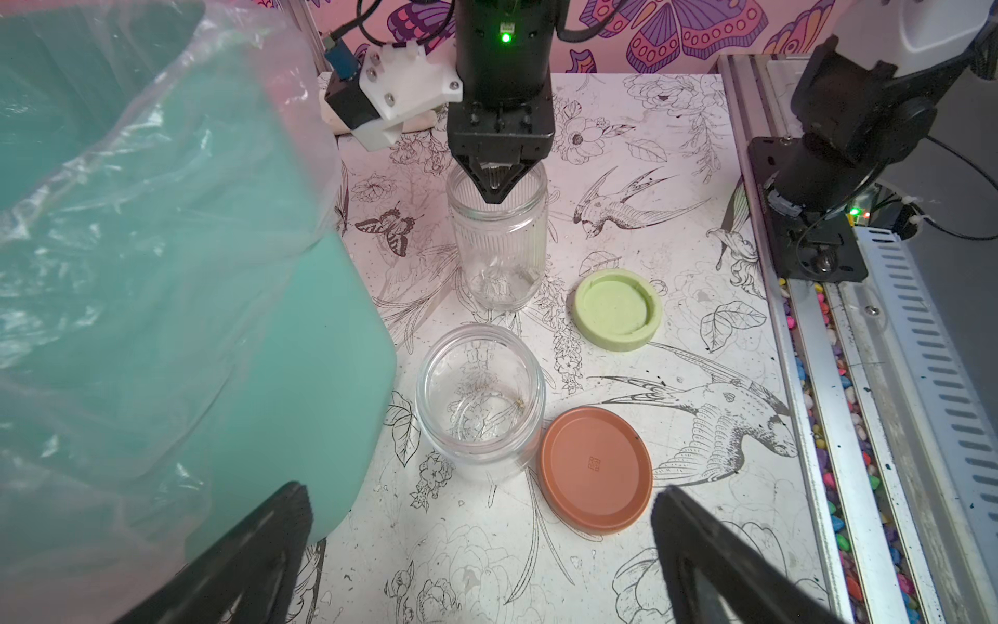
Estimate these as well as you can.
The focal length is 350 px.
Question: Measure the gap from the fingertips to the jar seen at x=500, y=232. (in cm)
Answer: Approximately 21.3cm.

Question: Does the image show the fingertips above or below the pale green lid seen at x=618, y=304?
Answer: Below.

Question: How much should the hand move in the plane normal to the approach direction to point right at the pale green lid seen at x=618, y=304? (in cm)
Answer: Right: 13.2cm / down: 6.4cm.

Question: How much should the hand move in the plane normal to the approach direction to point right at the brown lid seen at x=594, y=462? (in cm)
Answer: Right: 8.4cm / down: 12.8cm.

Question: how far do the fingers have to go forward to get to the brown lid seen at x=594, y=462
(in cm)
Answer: Approximately 12.2cm.

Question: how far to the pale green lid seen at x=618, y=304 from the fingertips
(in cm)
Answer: Approximately 28.3cm.

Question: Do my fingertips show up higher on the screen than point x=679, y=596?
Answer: Yes.

